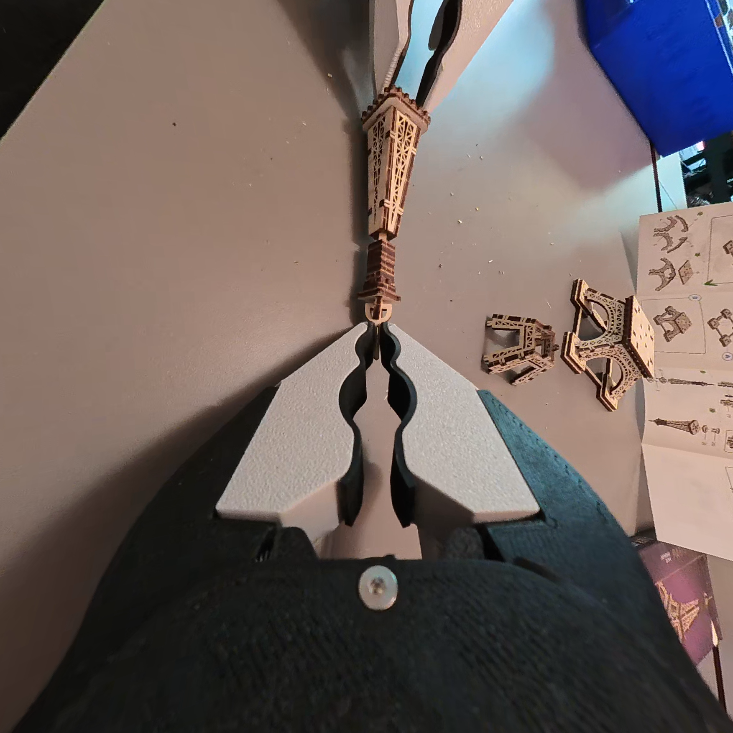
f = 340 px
Question: How far is the spot at pixel (60, 732) from where the picture was taken? Answer in a sentence.
Answer: I'd say 4.1 cm.

Question: Depth reading at the spot at pixel (435, 24)? Tell me briefly.
Answer: About 18.2 cm from the camera.

Question: From the camera's point of view, which is nearer: the spot at pixel (504, 486) or the spot at pixel (183, 344)? Answer in a sentence.
Answer: The spot at pixel (504, 486) is nearer.

Question: Report the point-to-point distance between the spot at pixel (435, 24) and the spot at pixel (228, 274). Tell me briefly.
Answer: Straight line: 19.3 cm.

